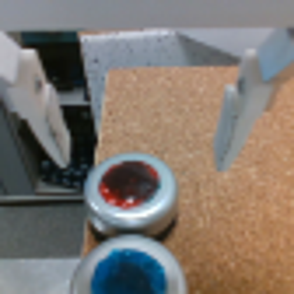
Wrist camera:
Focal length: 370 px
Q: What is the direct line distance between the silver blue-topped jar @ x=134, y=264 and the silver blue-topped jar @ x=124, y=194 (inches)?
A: 2.2 inches.
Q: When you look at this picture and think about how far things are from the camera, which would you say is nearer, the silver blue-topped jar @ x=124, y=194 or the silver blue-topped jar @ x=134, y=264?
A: The silver blue-topped jar @ x=134, y=264.
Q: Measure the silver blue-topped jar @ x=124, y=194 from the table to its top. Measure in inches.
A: 1.6 inches.
